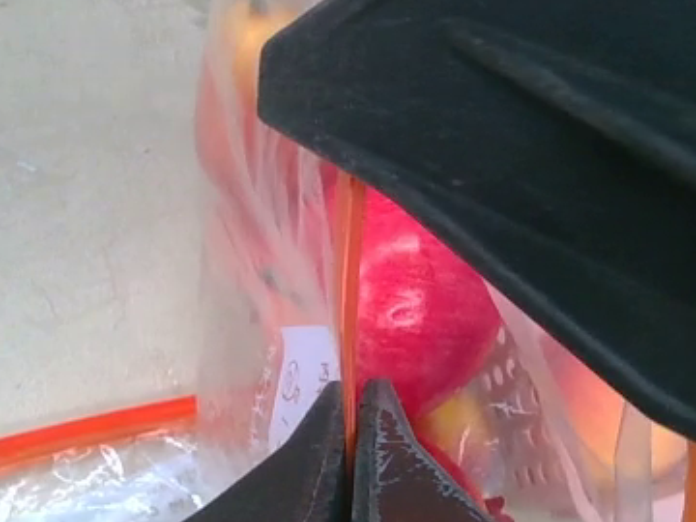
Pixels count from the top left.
Q: Quick one: depth of the surface at (329, 410) in cm?
A: About 13 centimeters
Q: how far behind the surface at (414, 12), depth-wise, is the surface at (134, 70) in cm?
A: About 29 centimeters
Q: Could you work out the distance between the surface at (613, 319) and the surface at (329, 410) in cm?
A: About 6 centimeters
